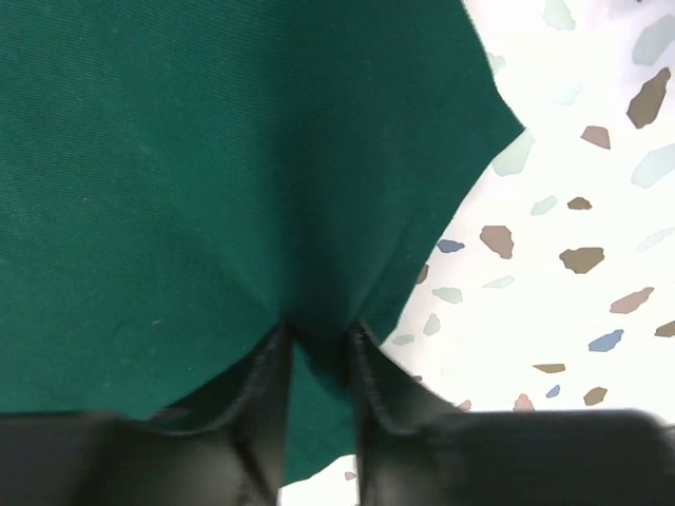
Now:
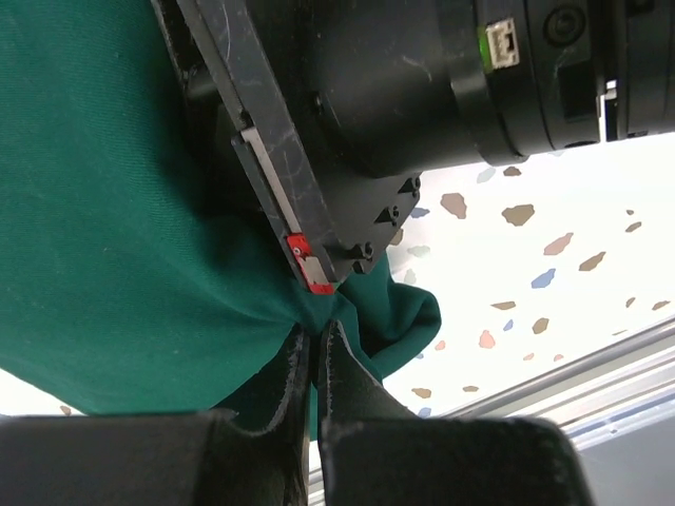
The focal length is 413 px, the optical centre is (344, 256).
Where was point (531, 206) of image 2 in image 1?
[600, 249]
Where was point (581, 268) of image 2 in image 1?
[658, 332]
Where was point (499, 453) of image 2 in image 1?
on the gripper
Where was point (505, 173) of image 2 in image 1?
[570, 205]
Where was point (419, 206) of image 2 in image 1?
[451, 236]
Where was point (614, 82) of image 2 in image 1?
out of view
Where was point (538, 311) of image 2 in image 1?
[594, 379]
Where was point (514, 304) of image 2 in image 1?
[563, 367]
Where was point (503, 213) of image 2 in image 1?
[562, 256]
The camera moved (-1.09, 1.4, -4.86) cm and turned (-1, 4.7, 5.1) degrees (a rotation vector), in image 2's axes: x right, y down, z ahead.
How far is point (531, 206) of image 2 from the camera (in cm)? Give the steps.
In image 1: (600, 249)
Lens distortion: small
Without the rotation = (600, 249) rotated by (1, -4.7, -5.1) degrees = (554, 222)
Disparity in x = 554 - 531 = 23 px
Pixels from centre = 554 - 344 = 210 px
Depth = (focal length · move right - pixels from centre · move ahead) / disparity = (413 · (-1.09) - 210 · (-4.86)) / 23 = (-450.17 - (-1020.6)) / 23 = 570.43 / 23 = 24.8 cm
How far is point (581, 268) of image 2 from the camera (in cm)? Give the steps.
In image 1: (658, 332)
Lens distortion: small
Without the rotation = (658, 332) rotated by (1, -4.7, -5.1) degrees = (612, 295)
Disparity in x = 612 - 581 = 31 px
Pixels from centre = 612 - 344 = 268 px
Depth = (focal length · move right - pixels from centre · move ahead) / disparity = (413 · (-1.09) - 268 · (-4.86)) / 31 = (-450.17 - (-1302.48)) / 31 = 852.31 / 31 = 27.5 cm
